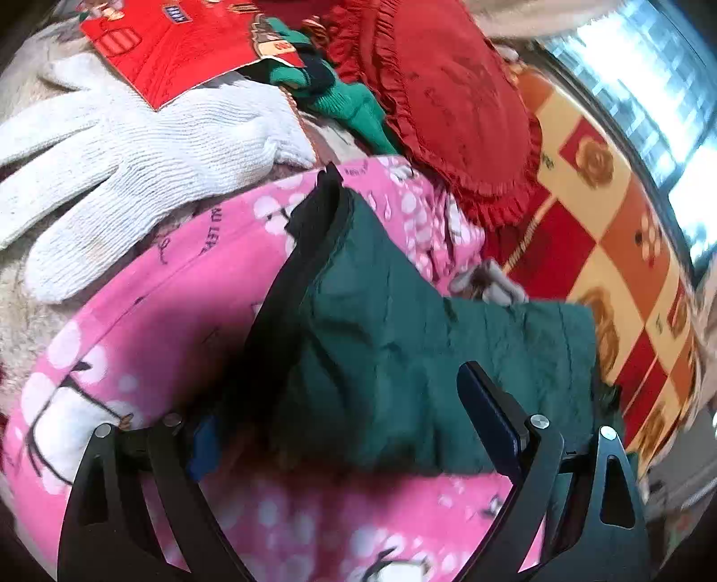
Say the depth of the spot at pixel (460, 217).
=> 295 millimeters
I'm trying to figure out how much farther back the spot at pixel (412, 229) is than the spot at pixel (364, 139). Any idea?
=> 38 millimeters
closer one? the spot at pixel (319, 86) / the spot at pixel (382, 151)
=> The spot at pixel (319, 86)
distance from camera to the spot at pixel (402, 160)?
=> 223 millimeters
How far does the spot at pixel (402, 160) sit from the spot at pixel (364, 139)?
=> 40 millimeters
does the camera sit more than 90 millimeters from the spot at pixel (382, 144)
Yes or no?
=> Yes
